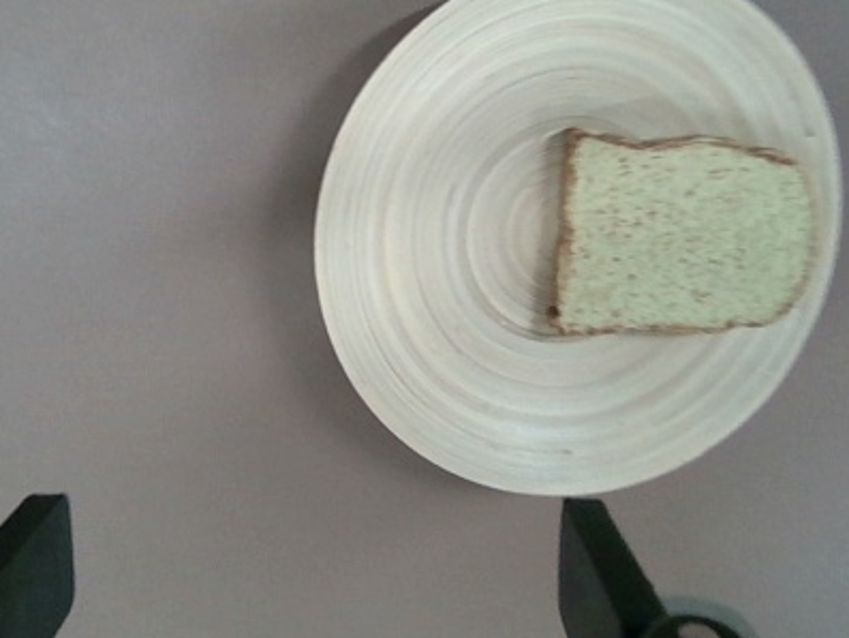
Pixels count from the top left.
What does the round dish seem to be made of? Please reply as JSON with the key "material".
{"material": "wood or bamboo"}
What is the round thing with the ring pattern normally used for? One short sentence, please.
It is normally used for serving or holding food.
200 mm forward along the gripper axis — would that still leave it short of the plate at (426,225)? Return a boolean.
true
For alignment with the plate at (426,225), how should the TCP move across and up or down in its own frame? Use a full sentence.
The in-plane displacement between the gripper axis and the plate at (426,225) amounts to 42 mm to the right and 40 mm up.
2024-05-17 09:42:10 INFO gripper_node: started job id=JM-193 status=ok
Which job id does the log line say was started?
JM-193
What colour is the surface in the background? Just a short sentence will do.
The surface is a greyish, slightly mauve colour.
